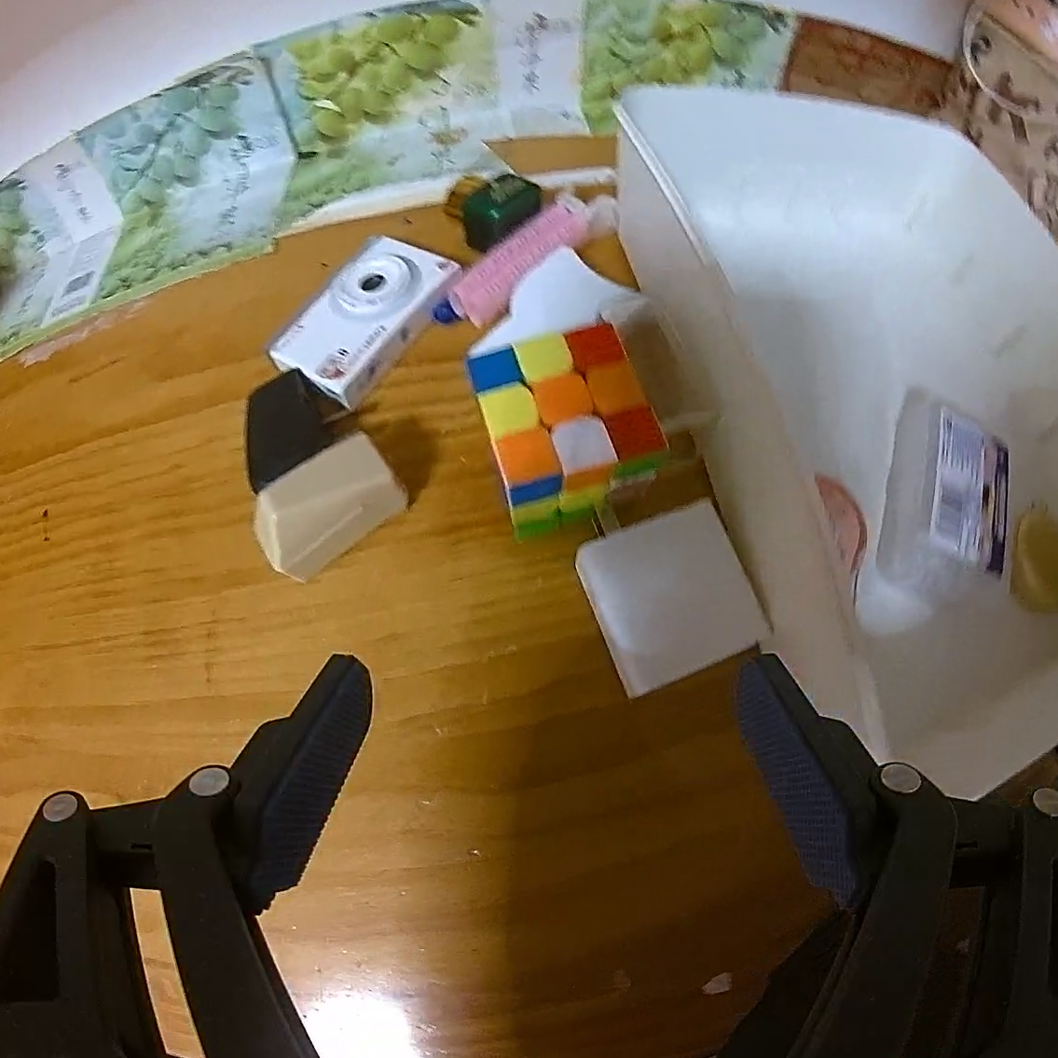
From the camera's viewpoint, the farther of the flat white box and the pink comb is the pink comb.
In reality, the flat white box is 5 centimeters wide.
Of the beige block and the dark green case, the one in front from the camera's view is the beige block.
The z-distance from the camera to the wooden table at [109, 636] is 21 centimeters.
